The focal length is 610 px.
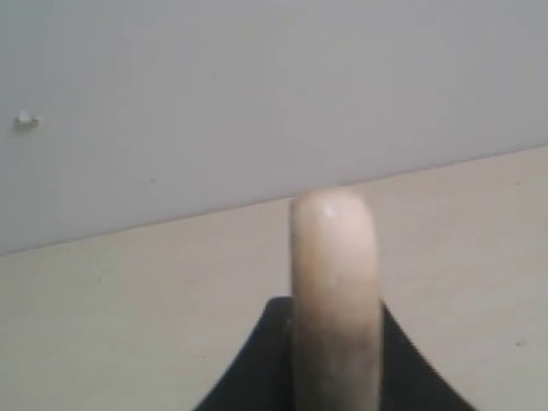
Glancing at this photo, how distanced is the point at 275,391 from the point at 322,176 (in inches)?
17.49

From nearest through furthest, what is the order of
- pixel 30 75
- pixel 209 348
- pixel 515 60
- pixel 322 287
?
1. pixel 322 287
2. pixel 209 348
3. pixel 515 60
4. pixel 30 75

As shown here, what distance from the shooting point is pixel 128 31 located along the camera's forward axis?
1.581 feet

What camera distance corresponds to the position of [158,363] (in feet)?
1.338

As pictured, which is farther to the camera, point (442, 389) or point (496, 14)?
point (496, 14)

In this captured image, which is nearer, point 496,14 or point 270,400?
point 270,400

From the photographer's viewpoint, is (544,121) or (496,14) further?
(544,121)

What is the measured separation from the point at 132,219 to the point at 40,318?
4.76 inches

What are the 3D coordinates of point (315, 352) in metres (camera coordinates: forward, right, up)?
(0.081, 0.005, -0.019)

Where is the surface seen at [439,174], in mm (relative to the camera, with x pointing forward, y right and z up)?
(489, 134, 25)

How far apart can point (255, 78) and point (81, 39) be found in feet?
0.464

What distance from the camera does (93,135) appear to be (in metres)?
0.542

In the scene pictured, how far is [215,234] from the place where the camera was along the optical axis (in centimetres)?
52.7

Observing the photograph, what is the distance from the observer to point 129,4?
46.9 cm

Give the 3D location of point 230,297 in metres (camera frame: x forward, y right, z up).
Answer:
(0.441, -0.030, -0.065)

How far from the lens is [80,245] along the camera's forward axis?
23.53 inches

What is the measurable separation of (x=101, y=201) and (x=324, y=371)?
0.527m

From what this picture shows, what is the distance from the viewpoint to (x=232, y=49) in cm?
47.4

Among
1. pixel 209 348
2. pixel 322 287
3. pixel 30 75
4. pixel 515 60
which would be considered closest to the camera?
pixel 322 287

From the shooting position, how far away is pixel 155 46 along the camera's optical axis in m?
0.485

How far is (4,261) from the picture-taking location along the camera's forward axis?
620mm

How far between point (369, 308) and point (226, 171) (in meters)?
0.462

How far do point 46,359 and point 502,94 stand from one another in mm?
387
